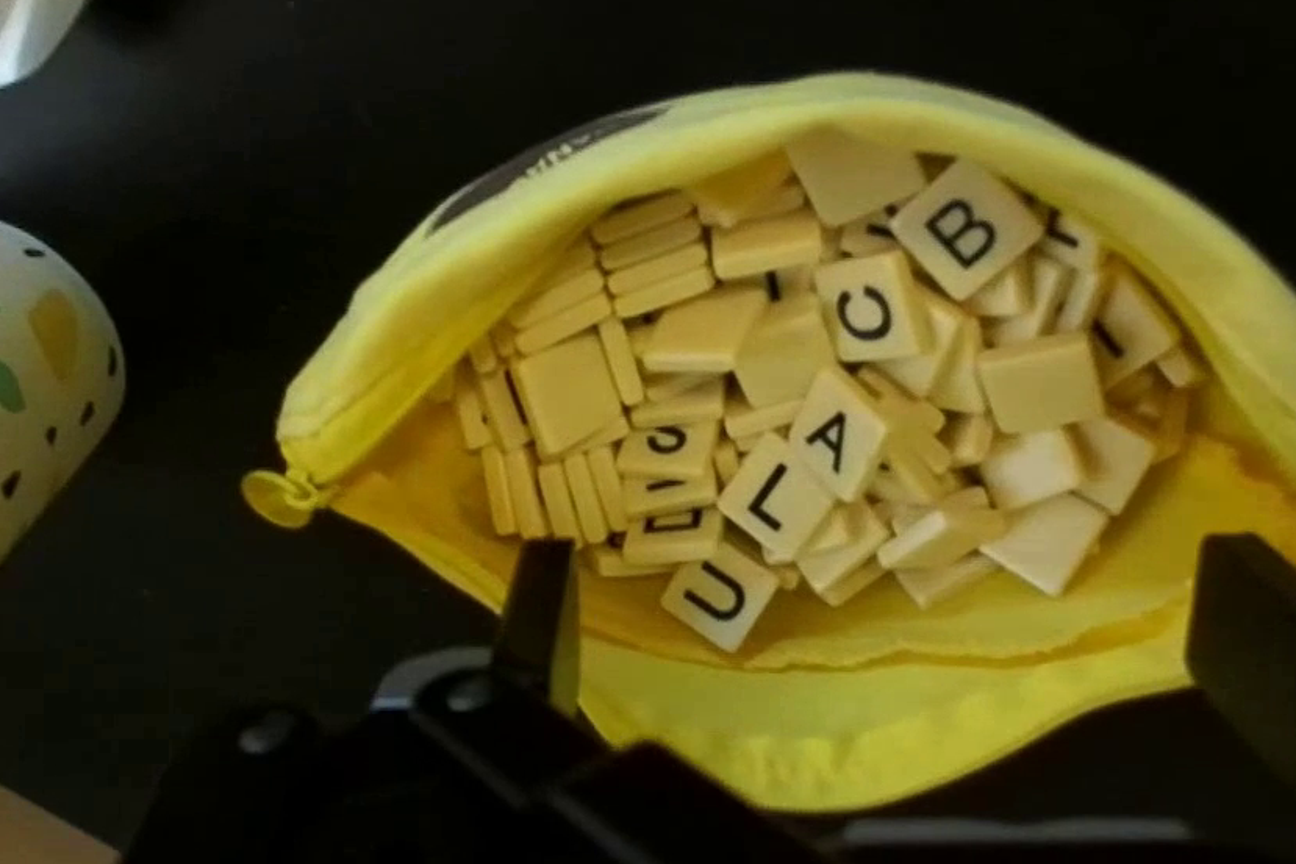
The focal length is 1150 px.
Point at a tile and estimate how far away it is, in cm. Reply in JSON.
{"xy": [963, 225], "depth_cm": 18.7}
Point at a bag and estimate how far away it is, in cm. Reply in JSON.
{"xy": [874, 694], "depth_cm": 21.5}
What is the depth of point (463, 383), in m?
0.217
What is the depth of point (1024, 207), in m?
0.185
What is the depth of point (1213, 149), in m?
0.211
